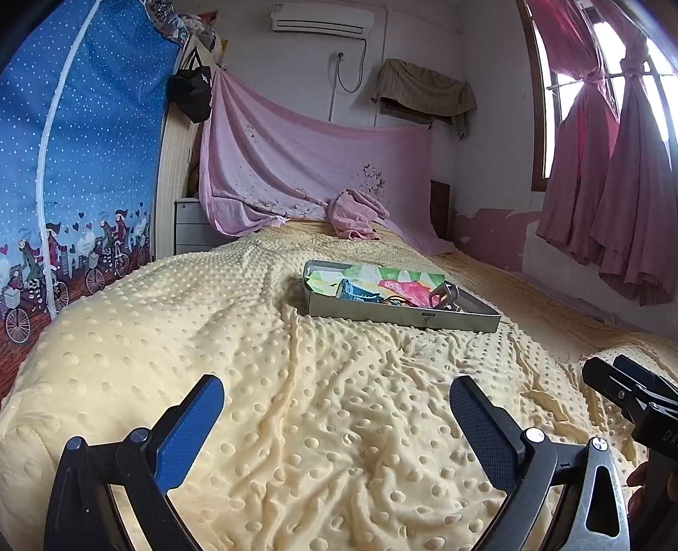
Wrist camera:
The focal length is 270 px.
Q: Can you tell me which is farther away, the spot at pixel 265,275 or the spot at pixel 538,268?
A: The spot at pixel 538,268
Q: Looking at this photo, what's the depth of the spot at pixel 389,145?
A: About 1.87 metres
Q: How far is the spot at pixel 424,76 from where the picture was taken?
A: About 1.64 metres
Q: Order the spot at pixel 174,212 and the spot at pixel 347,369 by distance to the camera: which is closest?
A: The spot at pixel 347,369
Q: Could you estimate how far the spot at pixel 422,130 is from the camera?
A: About 1.87 metres
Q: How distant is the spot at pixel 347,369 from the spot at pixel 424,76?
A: About 2.26 metres
